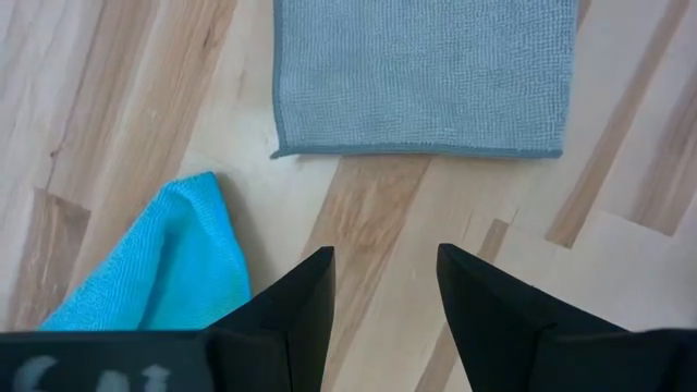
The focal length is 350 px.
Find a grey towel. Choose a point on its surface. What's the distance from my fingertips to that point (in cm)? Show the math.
Where the fingertips would meet: at (384, 261), depth ≈ 11.0 cm
Grey towel: at (410, 75), depth ≈ 19.0 cm
Forward = object depth − fingertip depth = 19.0 − 11.0 = 8.0 cm
Right of the fingertips ≈ 2.1 cm
Down from the fingertips ≈ -8.6 cm
Total distance = √(forward² + right² + down²) = √(8.0² + 2.1² + (-8.6)²) = 11.9 cm
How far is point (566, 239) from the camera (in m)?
0.187
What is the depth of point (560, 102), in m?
0.183
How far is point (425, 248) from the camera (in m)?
0.195
